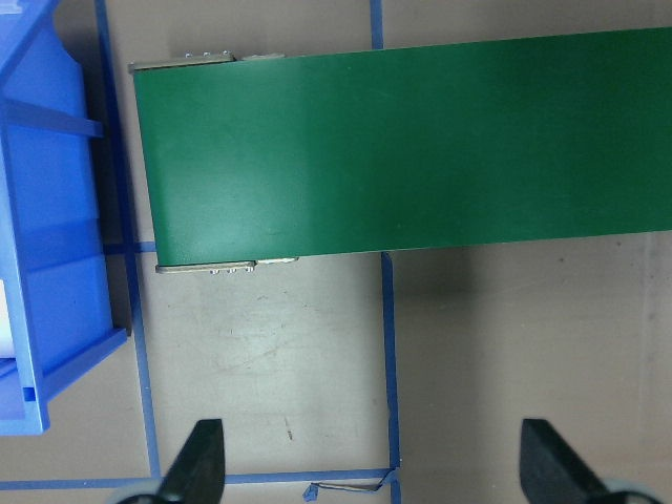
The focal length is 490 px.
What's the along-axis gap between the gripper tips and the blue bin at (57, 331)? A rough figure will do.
8 in or so.
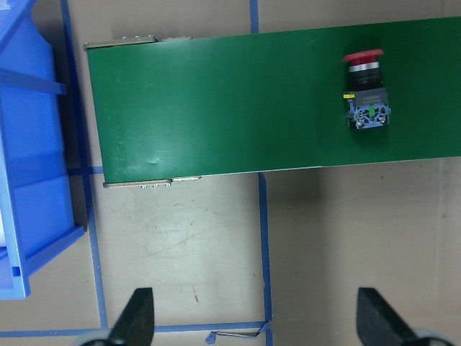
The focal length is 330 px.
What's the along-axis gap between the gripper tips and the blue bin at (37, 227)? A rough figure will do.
8 in or so.
